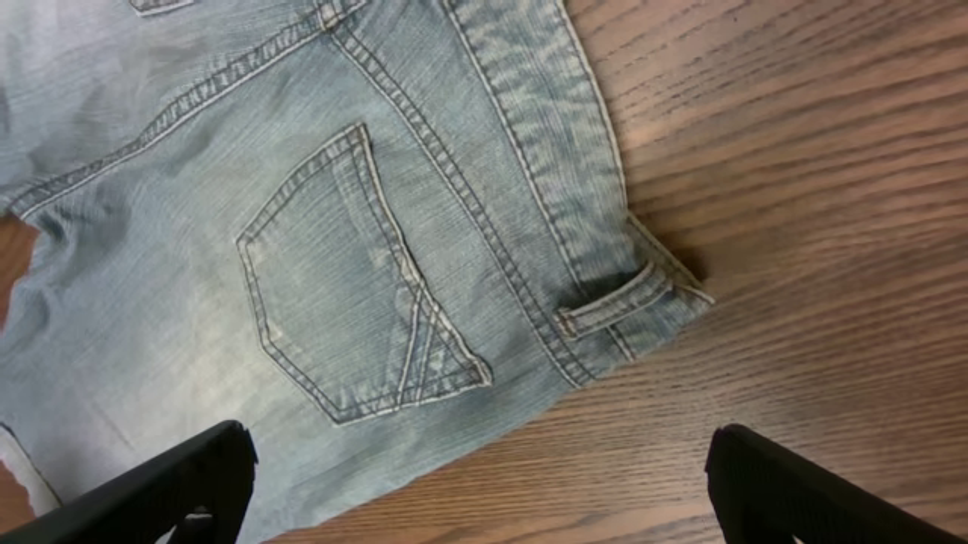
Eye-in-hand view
lateral move to align with the denim at pixel column 348, row 265 (cm; use signs: + is right): -6.8
the back pocket at pixel column 360, row 339 distance to camera (cm): 25.8
the back pocket at pixel column 360, row 339 left or right of hand: left
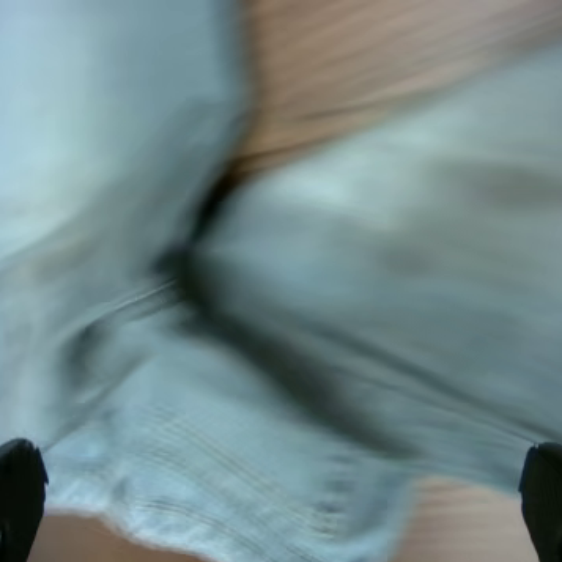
lateral move to align with the denim at pixel column 509, row 260 (cm; use signs: + is right): +10.3
the denim at pixel column 509, row 260 distance to camera (cm): 23.2
